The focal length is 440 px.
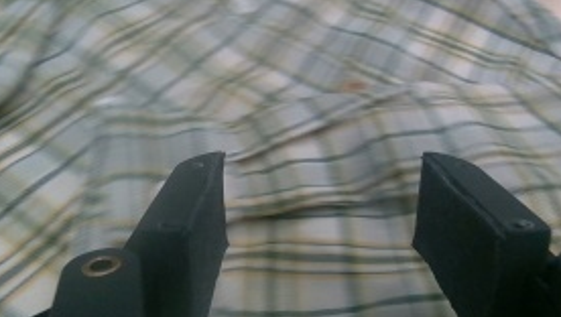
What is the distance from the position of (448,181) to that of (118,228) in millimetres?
91

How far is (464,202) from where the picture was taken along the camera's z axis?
0.08 m

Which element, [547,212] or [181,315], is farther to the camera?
[547,212]

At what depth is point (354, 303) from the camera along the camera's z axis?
11.8 cm

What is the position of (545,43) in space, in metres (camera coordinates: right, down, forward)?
(0.129, -0.056, 0.212)

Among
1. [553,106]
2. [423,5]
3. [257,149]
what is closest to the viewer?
[257,149]

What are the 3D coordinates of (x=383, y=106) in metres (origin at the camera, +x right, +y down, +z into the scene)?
(0.040, -0.020, 0.174)

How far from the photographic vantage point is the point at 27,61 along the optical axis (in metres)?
0.17

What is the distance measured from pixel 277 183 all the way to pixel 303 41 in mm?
86

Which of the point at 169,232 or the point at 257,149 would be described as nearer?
the point at 169,232

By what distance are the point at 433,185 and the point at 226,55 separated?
0.401 feet

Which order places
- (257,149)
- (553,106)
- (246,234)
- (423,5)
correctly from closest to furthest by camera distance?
(246,234), (257,149), (553,106), (423,5)

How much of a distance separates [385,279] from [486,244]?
5.3cm

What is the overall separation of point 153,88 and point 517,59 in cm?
16.7

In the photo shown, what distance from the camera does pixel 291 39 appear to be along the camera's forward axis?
0.20 meters

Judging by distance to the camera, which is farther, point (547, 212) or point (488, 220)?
point (547, 212)

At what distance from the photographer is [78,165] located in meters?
0.15

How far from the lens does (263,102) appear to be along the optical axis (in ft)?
0.56

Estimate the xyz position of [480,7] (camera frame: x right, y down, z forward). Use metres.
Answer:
(0.101, -0.076, 0.220)

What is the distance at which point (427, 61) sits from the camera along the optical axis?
20.1 cm

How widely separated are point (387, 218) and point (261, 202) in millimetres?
40

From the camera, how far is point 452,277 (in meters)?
0.09

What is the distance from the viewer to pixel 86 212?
0.444 ft
